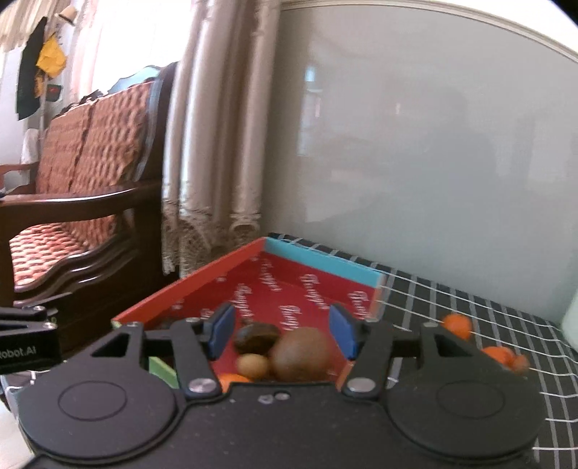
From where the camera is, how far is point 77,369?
0.164 ft

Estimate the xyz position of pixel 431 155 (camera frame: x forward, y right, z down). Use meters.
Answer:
(0.392, 0.250, -0.155)

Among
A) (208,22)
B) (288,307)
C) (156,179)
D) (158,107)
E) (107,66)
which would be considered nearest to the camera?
(288,307)

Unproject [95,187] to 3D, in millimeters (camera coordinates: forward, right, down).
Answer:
(624, -547, -168)

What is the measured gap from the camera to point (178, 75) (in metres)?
0.410

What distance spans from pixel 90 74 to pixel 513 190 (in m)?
1.849

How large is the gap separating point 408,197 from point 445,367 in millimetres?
431

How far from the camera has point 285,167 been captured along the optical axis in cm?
53.5

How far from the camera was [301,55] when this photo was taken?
44.4 centimetres

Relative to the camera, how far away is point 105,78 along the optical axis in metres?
0.944

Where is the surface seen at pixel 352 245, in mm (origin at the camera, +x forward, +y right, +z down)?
(509, 130, -1)

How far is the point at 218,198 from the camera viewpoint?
21.52 inches

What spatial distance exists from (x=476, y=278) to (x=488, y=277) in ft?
0.082

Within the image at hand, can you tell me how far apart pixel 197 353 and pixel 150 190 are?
1.901 feet

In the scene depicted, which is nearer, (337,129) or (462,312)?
(462,312)

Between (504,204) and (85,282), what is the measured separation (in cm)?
84.5

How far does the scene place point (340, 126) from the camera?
0.457 meters

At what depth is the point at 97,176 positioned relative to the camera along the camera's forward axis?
0.622 meters

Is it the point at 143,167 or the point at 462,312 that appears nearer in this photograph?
the point at 462,312

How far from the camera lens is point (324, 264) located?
329 mm

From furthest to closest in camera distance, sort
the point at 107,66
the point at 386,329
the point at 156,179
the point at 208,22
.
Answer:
the point at 107,66 > the point at 156,179 > the point at 208,22 > the point at 386,329

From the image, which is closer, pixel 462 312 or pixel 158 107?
pixel 462 312

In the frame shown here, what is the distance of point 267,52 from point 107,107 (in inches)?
22.69
